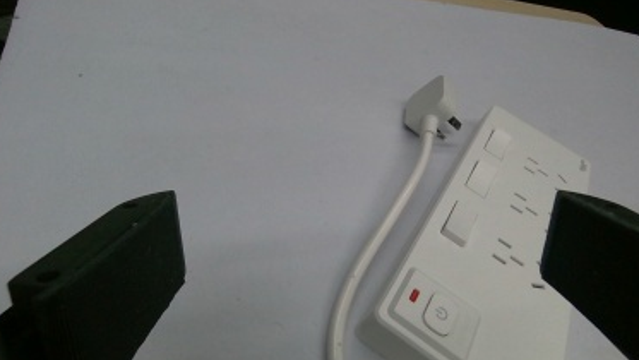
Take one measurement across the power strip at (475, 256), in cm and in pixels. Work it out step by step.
Real size ≈ 8.4 cm
Edge pixels: (424, 225), (569, 313)
Apparent size = √((569 − 424)² + (313 − 225)²) = 170 px
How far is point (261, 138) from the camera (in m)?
0.227
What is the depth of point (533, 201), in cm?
22.6
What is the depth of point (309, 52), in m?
0.295
